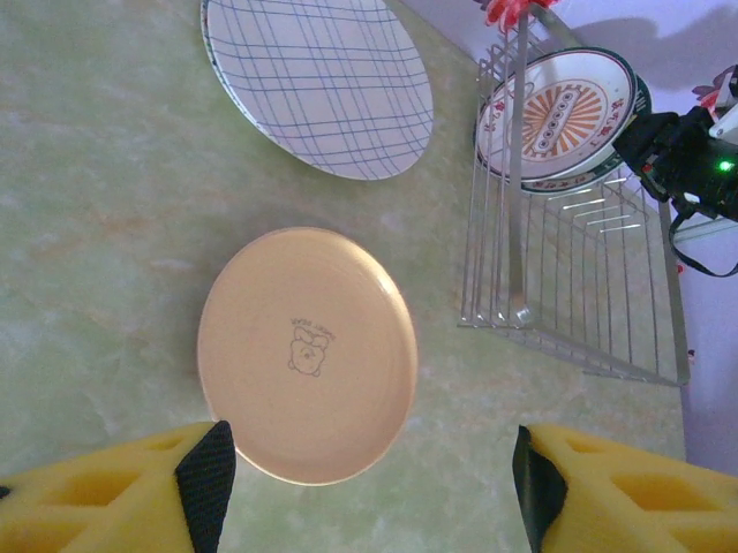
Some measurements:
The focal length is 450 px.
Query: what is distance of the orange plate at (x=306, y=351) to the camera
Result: approximately 38.2 cm
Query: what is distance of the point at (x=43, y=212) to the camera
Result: approximately 30.2 cm
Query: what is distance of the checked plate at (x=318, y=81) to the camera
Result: approximately 44.4 cm
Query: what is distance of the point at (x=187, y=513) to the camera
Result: approximately 7.7 cm
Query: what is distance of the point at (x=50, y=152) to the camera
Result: approximately 31.2 cm
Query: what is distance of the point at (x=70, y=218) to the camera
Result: approximately 31.0 cm
